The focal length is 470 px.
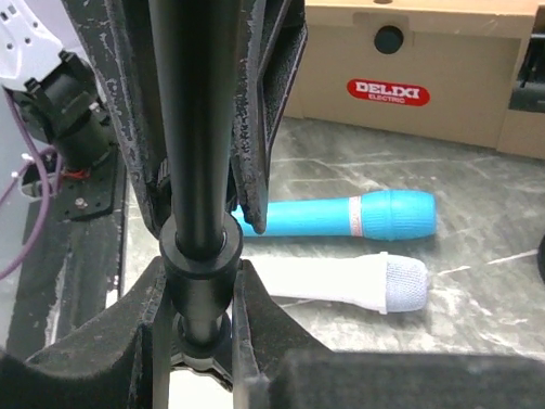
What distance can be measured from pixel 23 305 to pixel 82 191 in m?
0.151

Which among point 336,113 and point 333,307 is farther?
point 336,113

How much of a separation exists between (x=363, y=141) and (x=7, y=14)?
378mm

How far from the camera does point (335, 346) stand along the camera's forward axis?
0.393 m

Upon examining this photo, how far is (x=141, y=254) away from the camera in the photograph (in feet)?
1.595

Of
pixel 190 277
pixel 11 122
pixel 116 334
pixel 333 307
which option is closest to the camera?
pixel 116 334

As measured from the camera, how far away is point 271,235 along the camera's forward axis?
0.469 meters

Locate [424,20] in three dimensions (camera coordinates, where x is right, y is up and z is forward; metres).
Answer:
(0.111, 0.137, 0.363)

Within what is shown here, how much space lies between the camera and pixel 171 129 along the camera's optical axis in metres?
0.071

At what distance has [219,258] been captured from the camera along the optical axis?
0.107 m

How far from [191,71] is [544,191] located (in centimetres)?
46.3

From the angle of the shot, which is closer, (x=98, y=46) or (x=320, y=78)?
(x=98, y=46)

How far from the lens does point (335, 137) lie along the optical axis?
0.536m

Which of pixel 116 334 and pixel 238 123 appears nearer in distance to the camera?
pixel 116 334

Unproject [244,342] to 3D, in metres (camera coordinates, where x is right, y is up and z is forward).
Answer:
(-0.005, -0.025, 0.084)

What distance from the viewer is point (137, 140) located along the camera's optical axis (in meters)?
0.121

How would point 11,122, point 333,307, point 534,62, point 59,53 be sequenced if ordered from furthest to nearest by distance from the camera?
point 11,122
point 59,53
point 333,307
point 534,62

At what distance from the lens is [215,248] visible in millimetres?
104

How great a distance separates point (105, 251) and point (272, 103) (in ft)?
1.302

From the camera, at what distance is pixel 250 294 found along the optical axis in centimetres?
10.6

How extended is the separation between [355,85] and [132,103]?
1.266 ft

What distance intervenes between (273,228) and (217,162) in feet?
1.219

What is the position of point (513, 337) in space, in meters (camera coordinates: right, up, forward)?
(0.181, -0.101, 0.374)
